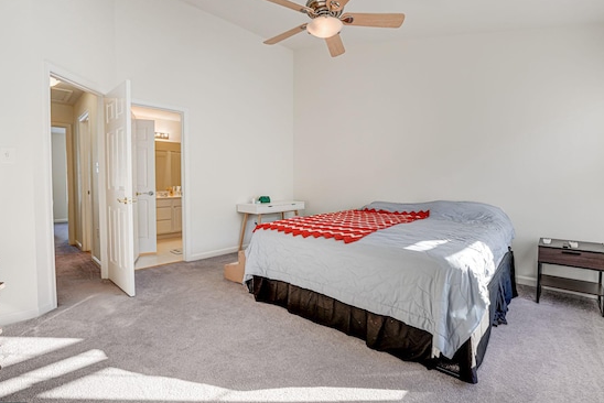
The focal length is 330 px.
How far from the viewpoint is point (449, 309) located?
1931 millimetres

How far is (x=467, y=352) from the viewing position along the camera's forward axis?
6.22 feet

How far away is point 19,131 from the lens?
2.55 meters

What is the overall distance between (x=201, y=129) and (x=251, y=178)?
110 cm

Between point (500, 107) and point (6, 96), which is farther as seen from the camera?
point (500, 107)

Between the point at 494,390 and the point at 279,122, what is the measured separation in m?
4.59

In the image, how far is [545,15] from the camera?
127 inches

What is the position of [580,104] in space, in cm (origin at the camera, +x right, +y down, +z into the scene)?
(280, -98, 331)

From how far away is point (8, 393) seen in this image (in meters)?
1.76

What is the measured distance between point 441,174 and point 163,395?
374cm

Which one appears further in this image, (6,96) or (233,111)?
(233,111)

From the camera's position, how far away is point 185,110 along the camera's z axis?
4.28 meters

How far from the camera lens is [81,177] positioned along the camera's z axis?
17.0 feet

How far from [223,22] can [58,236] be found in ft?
17.2

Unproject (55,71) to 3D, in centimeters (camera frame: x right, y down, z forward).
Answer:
(-208, -111, 278)

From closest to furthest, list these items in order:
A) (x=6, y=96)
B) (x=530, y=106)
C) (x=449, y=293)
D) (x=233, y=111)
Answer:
(x=449, y=293)
(x=6, y=96)
(x=530, y=106)
(x=233, y=111)

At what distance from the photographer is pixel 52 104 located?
524 cm

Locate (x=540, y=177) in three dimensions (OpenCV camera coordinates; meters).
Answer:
(2.55, -0.26, 3.54)

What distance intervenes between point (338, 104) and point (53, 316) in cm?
427

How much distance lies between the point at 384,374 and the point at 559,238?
2728 millimetres

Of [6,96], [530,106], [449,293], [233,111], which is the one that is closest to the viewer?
[449,293]

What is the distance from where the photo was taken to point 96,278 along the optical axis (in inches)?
148
